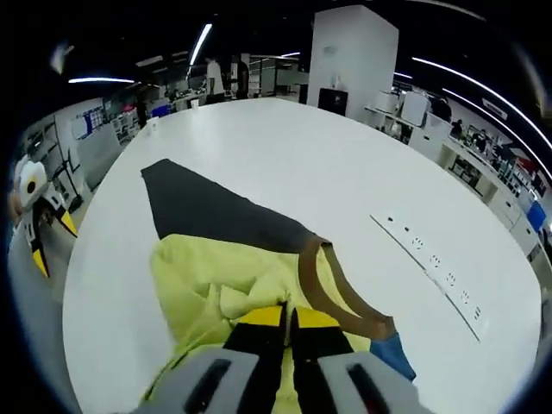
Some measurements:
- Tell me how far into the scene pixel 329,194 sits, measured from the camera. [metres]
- Roughly 0.305m from the viewpoint.
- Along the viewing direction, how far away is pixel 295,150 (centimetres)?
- About 43.8cm from the camera.
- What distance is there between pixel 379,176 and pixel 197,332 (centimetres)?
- About 43.9cm.
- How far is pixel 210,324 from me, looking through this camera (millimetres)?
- Estimated at 118mm.
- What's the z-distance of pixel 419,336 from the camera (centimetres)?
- Around 13.0cm.
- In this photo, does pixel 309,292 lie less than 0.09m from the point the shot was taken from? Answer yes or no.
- no
